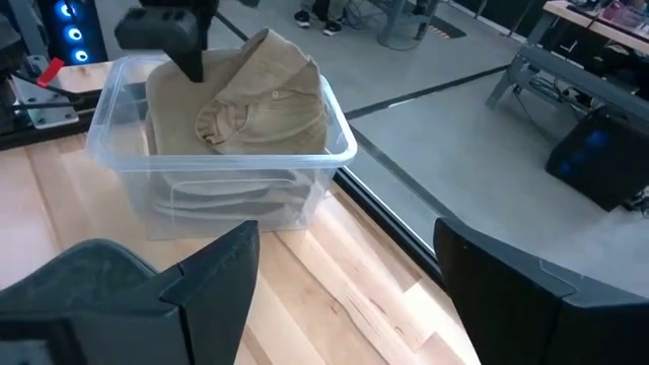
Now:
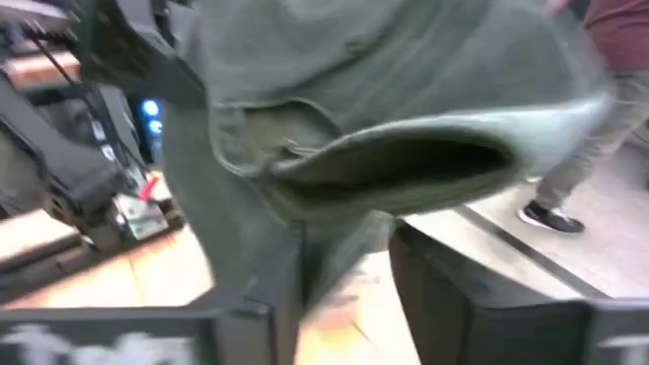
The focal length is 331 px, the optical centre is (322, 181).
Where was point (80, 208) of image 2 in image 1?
out of view
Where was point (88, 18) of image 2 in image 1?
out of view
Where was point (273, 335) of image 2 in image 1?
on the gripper
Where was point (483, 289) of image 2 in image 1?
on the gripper
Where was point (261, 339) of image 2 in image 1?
on the gripper
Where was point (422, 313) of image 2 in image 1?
on the gripper
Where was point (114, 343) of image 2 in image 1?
on the gripper
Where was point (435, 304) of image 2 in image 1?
on the gripper
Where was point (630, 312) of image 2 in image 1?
on the gripper
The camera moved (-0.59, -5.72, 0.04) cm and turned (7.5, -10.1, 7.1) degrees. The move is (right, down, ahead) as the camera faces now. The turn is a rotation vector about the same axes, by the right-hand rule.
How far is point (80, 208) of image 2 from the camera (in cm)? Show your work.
Match in image 1: out of view, so can't triangulate
Depth: about 42.6 cm
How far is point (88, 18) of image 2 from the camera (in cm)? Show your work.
Match in image 1: out of view, so can't triangulate
Depth: about 20.1 cm
